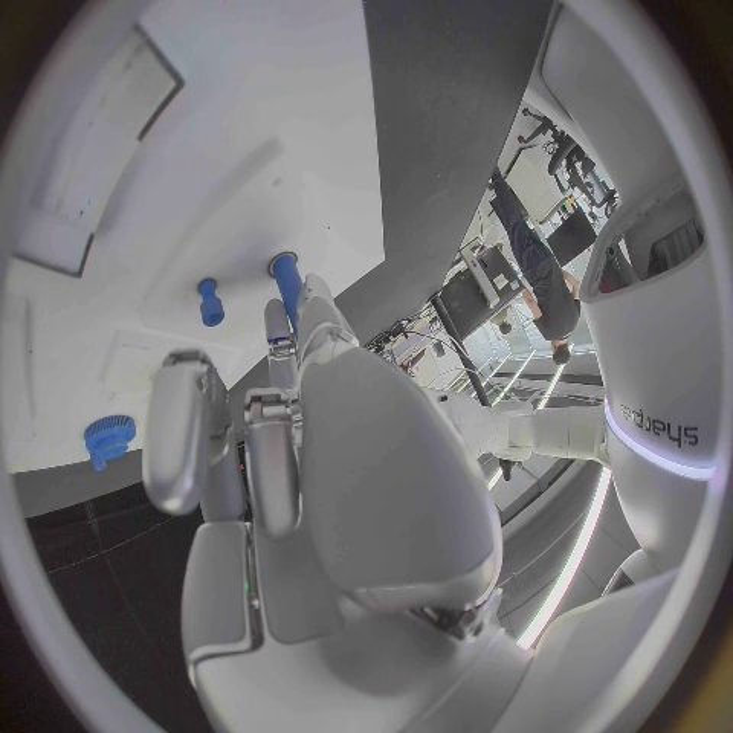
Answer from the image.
Operator: What's the range from the camera to pixel column 420, row 284?
Robot: 42.1 cm
Operator: Give me the direct distance from pixel column 420, row 284 to pixel column 529, row 510.
Robot: 385.7 cm
Operator: Not the pixel distance, the real one: how far is pixel column 408, row 148 from pixel column 527, row 526?
Robot: 393.5 cm
Operator: Determine the distance from pixel column 406, row 255 to pixel column 469, row 185.
Robot: 11.2 cm
Operator: Pixel column 408, row 148 or pixel column 527, row 526: which one is farther away from the camera?
Robot: pixel column 527, row 526
Operator: is the camera less than 25 cm away from pixel column 464, row 164
Robot: yes
